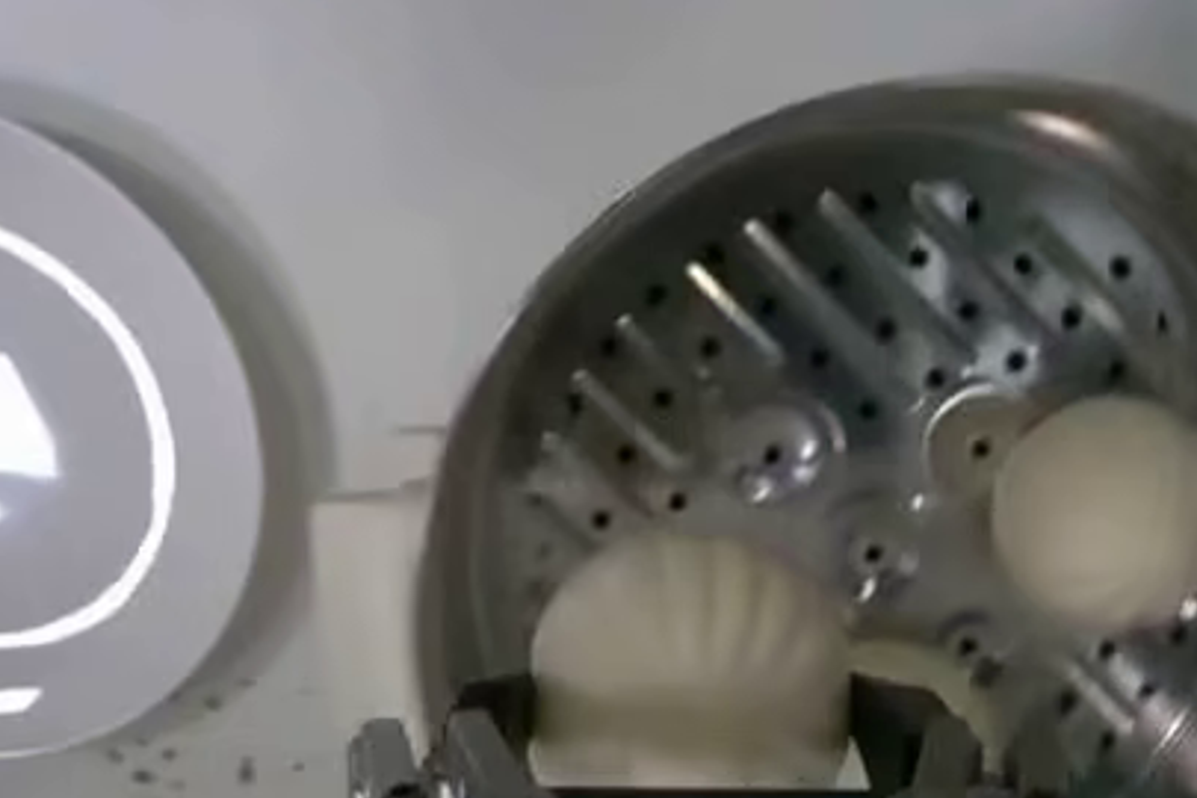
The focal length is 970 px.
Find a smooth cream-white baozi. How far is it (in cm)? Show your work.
Pixel: (1112, 500)
Endpoints: (1028, 597), (1195, 429)
Apparent size = √((1195 − 1028)² + (597 − 429)²) = 237 px
True size ≈ 7.5 cm
Depth = focal length × true size ÷ apparent size = 970 × 7.5 ÷ 237 = 30.7 cm
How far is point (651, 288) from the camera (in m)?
0.318
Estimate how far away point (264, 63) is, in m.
0.432
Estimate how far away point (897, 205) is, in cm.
31.4
